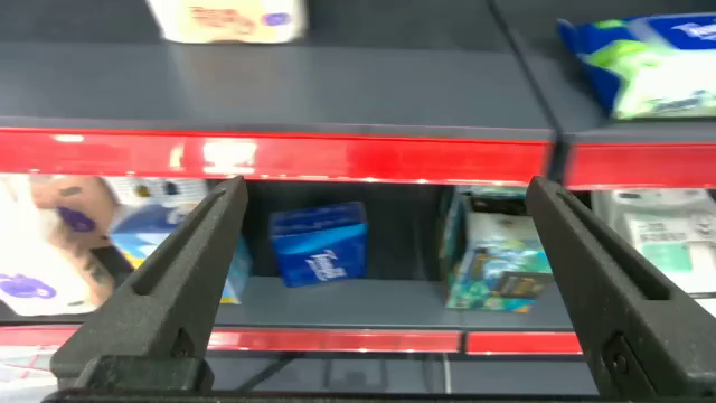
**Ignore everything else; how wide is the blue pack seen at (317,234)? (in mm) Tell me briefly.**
Around 137 millimeters across.

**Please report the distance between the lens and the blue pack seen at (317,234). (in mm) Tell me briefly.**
542 millimeters or so.

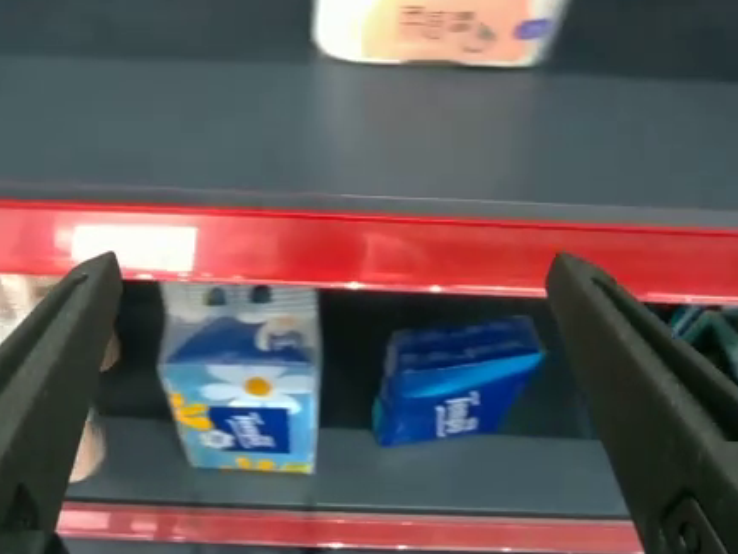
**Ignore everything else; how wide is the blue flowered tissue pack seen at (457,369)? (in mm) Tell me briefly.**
Around 144 millimeters across.

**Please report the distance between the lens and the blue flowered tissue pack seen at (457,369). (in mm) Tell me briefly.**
514 millimeters or so.

